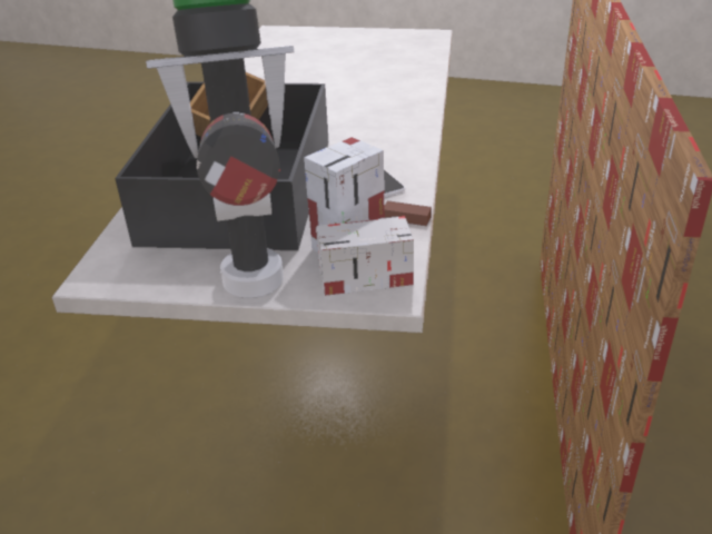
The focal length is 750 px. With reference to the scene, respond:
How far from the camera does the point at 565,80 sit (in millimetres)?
1993

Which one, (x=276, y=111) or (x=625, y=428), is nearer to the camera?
(x=276, y=111)

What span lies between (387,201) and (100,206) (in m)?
1.867

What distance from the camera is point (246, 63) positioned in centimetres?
183.8

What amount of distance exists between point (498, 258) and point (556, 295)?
49.3 cm

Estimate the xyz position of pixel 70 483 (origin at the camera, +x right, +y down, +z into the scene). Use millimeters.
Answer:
(-654, 497, 1760)

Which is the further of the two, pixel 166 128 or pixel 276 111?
pixel 166 128

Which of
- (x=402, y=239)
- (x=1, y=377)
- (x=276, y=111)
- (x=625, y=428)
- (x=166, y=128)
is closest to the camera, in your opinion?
(x=276, y=111)

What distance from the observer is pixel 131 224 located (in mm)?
1156

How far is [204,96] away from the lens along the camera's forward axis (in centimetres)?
130.4

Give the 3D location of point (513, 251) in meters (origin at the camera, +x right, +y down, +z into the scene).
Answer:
(0.522, -0.050, 2.469)

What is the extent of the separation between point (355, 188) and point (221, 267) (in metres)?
0.219

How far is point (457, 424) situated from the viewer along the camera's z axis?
185.5 cm

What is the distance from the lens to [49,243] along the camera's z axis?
8.576ft

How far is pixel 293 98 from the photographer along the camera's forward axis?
1.414 meters

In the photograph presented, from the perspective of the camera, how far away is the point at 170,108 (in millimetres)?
1322

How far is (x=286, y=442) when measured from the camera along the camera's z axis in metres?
1.833

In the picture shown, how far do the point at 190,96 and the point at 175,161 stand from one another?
0.155 m

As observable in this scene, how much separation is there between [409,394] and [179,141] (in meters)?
0.922

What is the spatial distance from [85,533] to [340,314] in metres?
0.976

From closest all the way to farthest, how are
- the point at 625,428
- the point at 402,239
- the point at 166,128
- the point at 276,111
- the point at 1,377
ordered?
the point at 276,111, the point at 402,239, the point at 625,428, the point at 166,128, the point at 1,377

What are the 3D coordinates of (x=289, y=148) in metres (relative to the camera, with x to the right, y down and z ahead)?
(-0.126, -0.226, 1.442)
